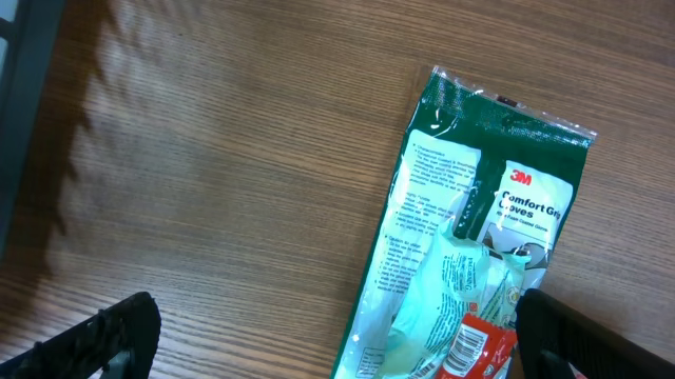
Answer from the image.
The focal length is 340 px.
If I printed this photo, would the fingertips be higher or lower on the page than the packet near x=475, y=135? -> Lower.
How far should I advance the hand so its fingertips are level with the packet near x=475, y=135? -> 6.5 in.
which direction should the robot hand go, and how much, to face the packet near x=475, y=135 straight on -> Right by 3.9 in, up by 0.0 in.
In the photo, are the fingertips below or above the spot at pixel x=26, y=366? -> Above.
